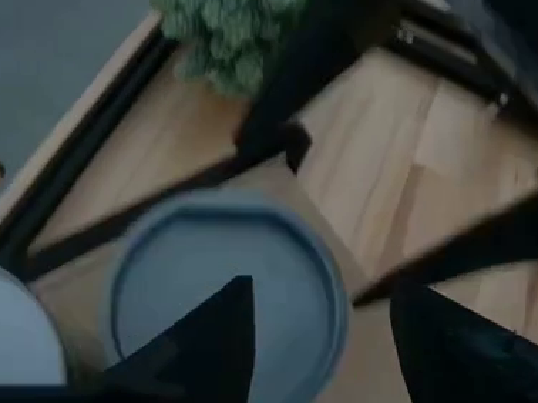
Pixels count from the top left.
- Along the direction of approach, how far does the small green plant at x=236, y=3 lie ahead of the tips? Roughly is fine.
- 10 inches
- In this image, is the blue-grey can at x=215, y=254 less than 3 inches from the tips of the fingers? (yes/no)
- yes
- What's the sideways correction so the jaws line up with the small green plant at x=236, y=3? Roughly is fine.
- 2 inches left
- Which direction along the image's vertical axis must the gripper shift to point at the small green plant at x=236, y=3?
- up
